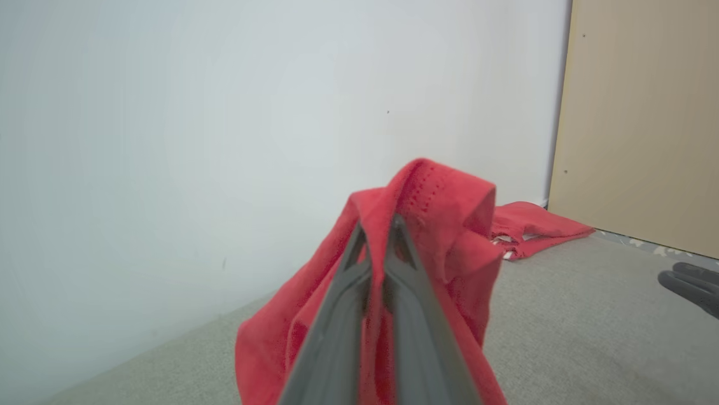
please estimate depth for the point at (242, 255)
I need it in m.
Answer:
around 0.538 metres
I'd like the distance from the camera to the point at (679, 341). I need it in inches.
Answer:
around 10.7 inches
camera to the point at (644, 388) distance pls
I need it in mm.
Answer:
around 232 millimetres
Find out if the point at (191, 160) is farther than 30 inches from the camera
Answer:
no
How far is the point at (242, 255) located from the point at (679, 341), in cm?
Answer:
around 58.8 centimetres
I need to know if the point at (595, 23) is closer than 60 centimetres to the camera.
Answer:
no
